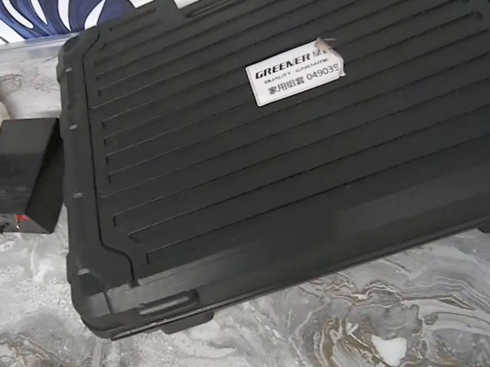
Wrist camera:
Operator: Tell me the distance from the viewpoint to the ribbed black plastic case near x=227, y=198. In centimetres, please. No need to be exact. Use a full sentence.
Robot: From where the picture was taken, the ribbed black plastic case near x=227, y=198 is about 27 centimetres away.
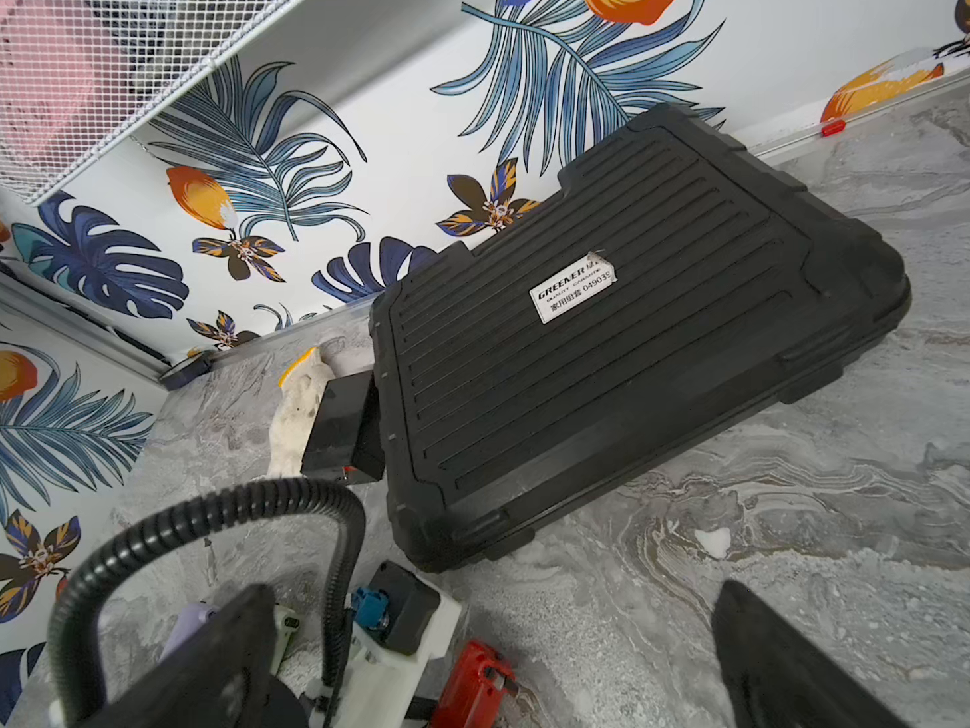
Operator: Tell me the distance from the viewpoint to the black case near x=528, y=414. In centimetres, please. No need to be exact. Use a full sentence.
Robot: From where the picture was taken, the black case near x=528, y=414 is about 32 centimetres away.
